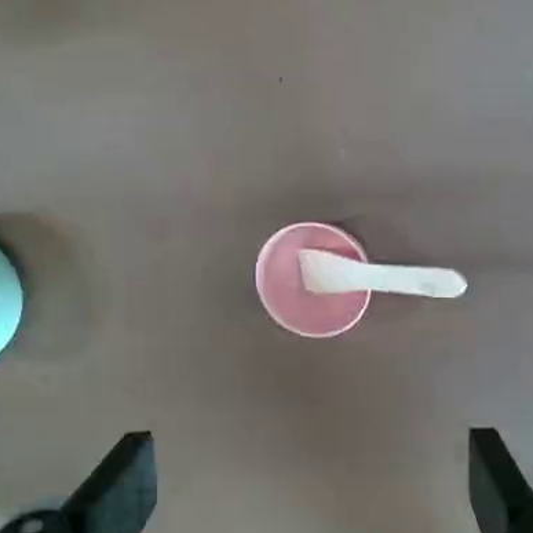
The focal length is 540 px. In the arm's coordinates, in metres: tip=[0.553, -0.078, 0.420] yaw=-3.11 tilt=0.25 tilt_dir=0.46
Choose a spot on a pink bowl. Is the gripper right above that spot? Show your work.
Pink bowl: at (309, 314)
Going straight down, the gripper lands at: (429, 211)
Error right in the picture ~ -0.122 m
Error up in the picture ~ -0.108 m
Picture right, in the arm's axes = (cos(yaw), sin(yaw)) = (cos(-3.11), sin(-3.11)) = (-1.000, -0.032)
Picture up, in the arm's axes = (-sin(yaw), cos(yaw)) = (0.032, -1.000)
Move = error right * picture right + error up * picture up = -0.122 * (-1.000, -0.032) + (-0.108) * (0.032, -1.000) = (0.119, 0.112) m
Target = tip + move = (0.553, -0.078) + (0.119, 0.112) = (0.672, 0.034) m
Distance to move = sqrt(0.119**2 + 0.112**2) = 0.163 m
Lined up (within 0.02 m)? 0.163 >= 0.02, so no
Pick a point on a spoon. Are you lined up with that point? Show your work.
Spoon: at (327, 273)
Going straight down, the gripper lands at: (429, 211)
Error right in the picture ~ -0.106 m
Error up in the picture ~ -0.066 m
Picture right, in the arm's axes = (cos(yaw), sin(yaw)) = (cos(-3.11), sin(-3.11)) = (-1.000, -0.032)
Picture up, in the arm's axes = (-sin(yaw), cos(yaw)) = (0.032, -1.000)
Move = error right * picture right + error up * picture up = -0.106 * (-1.000, -0.032) + (-0.066) * (0.032, -1.000) = (0.104, 0.069) m
Target = tip + move = (0.553, -0.078) + (0.104, 0.069) = (0.657, -0.009) m
Distance to move = sqrt(0.104**2 + 0.069**2) = 0.125 m
Lined up (within 0.02 m)? 0.125 >= 0.02, so no
